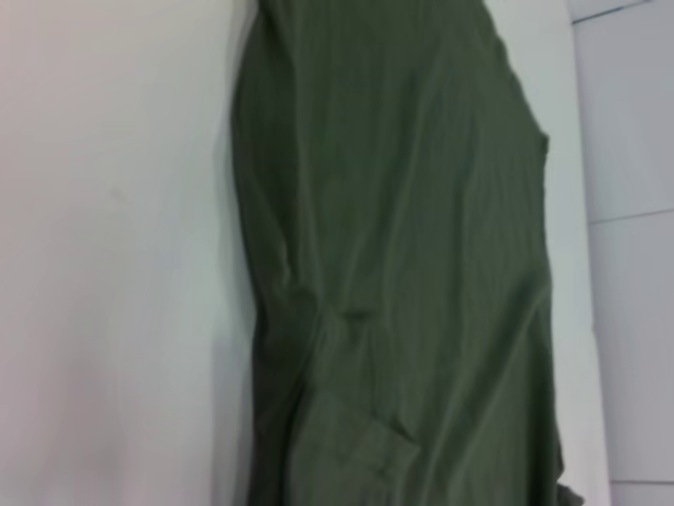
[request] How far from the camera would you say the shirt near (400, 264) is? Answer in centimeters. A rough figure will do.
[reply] 35 centimeters
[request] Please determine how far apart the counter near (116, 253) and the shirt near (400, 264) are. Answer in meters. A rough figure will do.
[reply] 0.20 meters
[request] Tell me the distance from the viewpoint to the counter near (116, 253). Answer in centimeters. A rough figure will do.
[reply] 19 centimeters
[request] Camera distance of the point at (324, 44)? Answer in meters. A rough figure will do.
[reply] 0.31 meters
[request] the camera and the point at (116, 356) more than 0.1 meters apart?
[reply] yep
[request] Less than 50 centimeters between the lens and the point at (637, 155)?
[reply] nope
